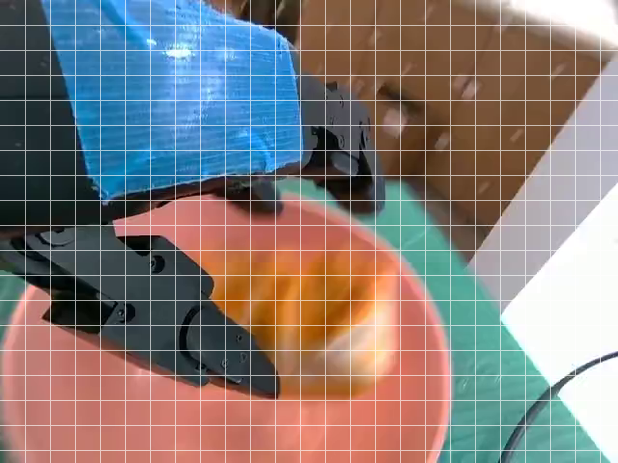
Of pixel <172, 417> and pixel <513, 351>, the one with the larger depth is pixel <513, 351>.
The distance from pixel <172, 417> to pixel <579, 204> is 0.826 m.
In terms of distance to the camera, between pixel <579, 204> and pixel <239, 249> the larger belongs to pixel <579, 204>.
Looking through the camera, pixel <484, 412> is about 0.270 m away.
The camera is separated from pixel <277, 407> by 0.235 m.
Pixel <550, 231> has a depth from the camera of 0.800 m.
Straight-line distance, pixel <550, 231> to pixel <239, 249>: 0.778 m.
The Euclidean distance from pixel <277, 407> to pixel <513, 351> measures 0.212 m.
